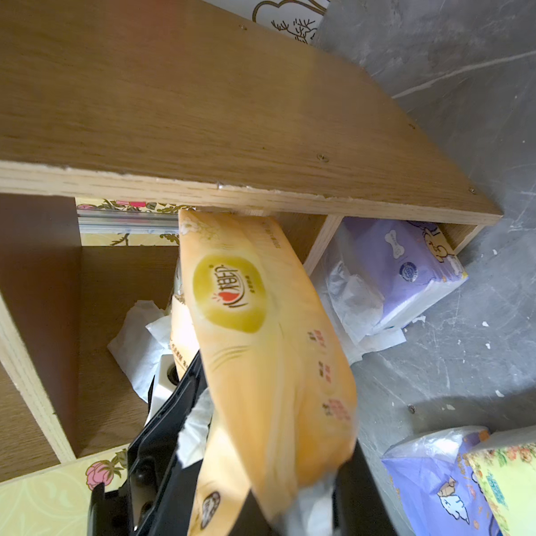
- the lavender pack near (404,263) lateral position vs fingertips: Right: 0.07 m.
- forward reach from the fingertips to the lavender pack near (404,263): 0.16 m.
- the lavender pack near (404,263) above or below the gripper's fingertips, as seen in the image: Above.
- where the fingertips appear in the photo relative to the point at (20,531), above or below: Above.
